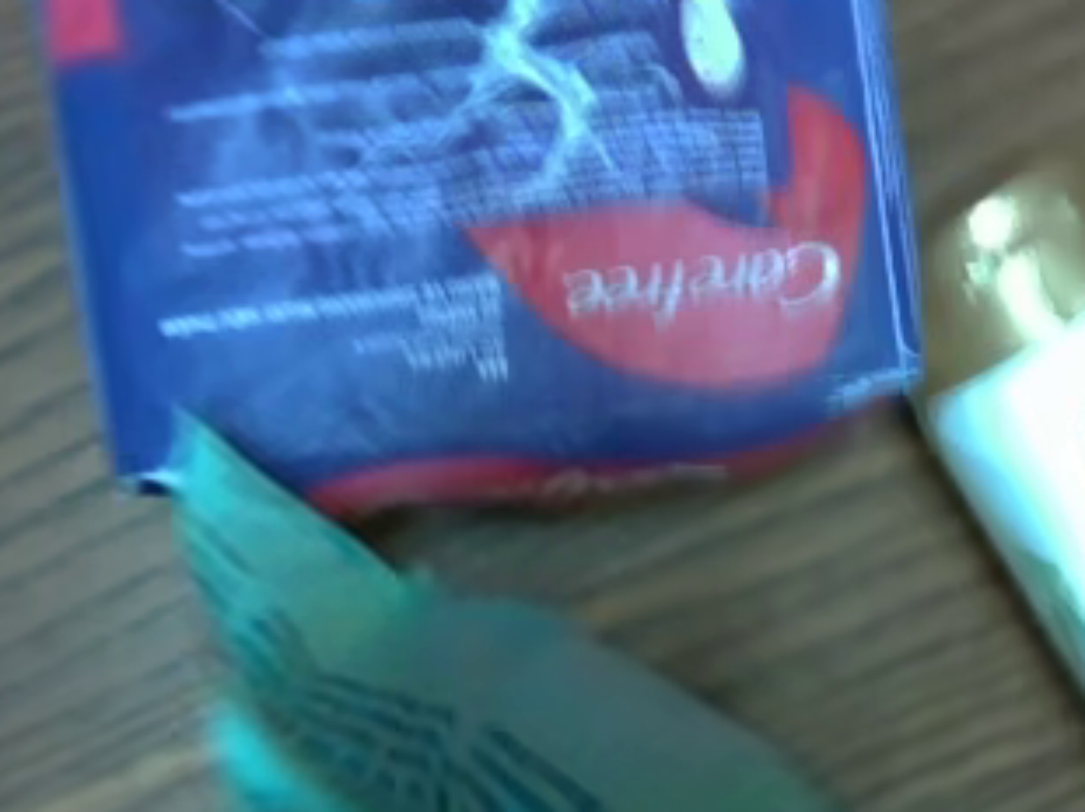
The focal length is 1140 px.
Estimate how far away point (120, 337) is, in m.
0.158
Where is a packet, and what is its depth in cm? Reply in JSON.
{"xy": [491, 180], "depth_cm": 16.0}
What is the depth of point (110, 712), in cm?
21.8
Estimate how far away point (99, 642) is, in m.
0.217
